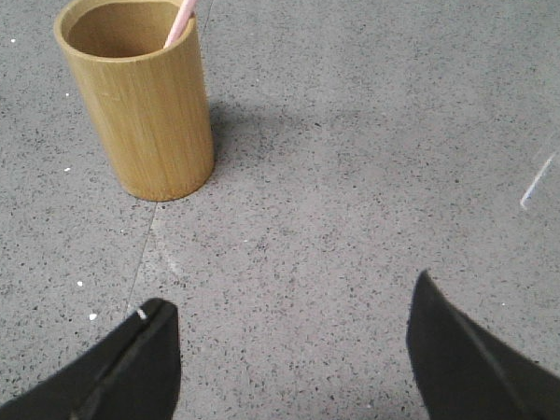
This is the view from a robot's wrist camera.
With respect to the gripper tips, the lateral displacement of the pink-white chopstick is 6cm left.
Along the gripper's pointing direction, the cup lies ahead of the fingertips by 18cm.
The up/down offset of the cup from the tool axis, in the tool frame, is 4cm up.
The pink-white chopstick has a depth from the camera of 27cm.
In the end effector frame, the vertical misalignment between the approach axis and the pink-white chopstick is 8cm up.
